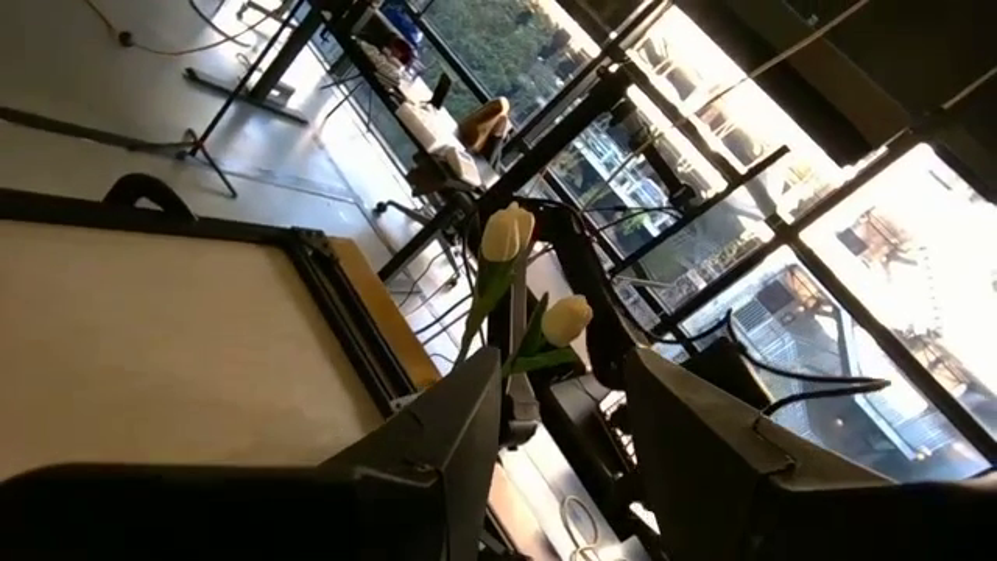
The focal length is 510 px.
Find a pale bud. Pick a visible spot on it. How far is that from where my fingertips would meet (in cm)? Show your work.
Where the fingertips would meet: pixel (550, 373), depth ~ 11.0 cm
Pale bud: pixel (566, 320), depth ~ 39.7 cm
Forward = object depth - fingertip depth = 39.7 - 11.0 = 28.7 cm
Right of the fingertips ~ 3.9 cm
Down from the fingertips ~ 0.8 cm
Total distance = sqrt(forward**2 + right**2 + down**2) = sqrt(28.7**2 + 3.9**2 + 0.8**2) = 29.0 cm
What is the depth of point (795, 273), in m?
2.909
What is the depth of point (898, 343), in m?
2.710
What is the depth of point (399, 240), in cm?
293.8
